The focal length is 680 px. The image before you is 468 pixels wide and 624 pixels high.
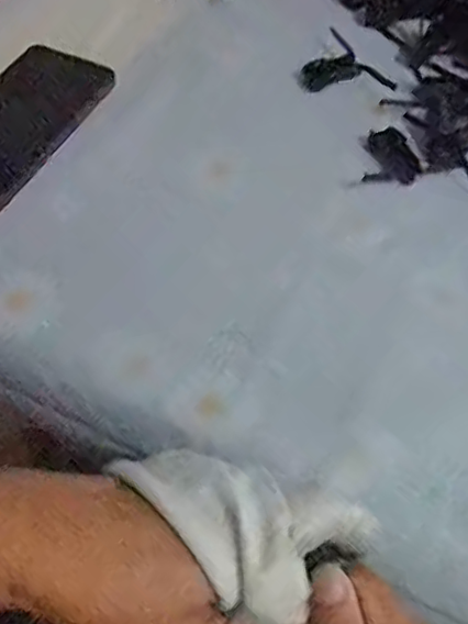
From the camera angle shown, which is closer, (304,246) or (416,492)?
(416,492)

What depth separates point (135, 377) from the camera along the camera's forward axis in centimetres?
38.9

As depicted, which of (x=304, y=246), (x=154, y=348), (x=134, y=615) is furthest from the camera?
(x=304, y=246)

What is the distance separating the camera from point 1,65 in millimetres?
503

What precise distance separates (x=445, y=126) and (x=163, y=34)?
239 mm

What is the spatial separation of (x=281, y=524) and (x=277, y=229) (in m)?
0.239

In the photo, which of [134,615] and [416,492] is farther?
[416,492]

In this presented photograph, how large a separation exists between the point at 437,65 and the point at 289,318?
28.5 centimetres

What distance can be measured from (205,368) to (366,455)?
101 mm

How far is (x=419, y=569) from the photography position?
1.113 ft

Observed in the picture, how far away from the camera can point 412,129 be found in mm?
505

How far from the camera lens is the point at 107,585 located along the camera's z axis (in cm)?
23.8

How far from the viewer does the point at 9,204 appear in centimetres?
44.3

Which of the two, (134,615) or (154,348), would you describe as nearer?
(134,615)

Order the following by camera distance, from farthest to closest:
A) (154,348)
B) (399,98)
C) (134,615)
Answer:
(399,98) → (154,348) → (134,615)

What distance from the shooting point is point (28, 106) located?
0.482 m

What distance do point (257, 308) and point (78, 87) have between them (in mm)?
230

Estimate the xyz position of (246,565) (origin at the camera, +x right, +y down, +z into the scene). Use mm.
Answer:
(4, 91, 243)

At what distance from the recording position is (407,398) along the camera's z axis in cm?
39.4

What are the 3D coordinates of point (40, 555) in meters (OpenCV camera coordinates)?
(-0.069, 0.087, 0.237)

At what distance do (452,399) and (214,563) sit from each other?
202mm

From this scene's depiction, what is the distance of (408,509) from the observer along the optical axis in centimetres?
35.6

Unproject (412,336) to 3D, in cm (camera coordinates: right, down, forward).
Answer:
(10.8, 1.5, 41.7)
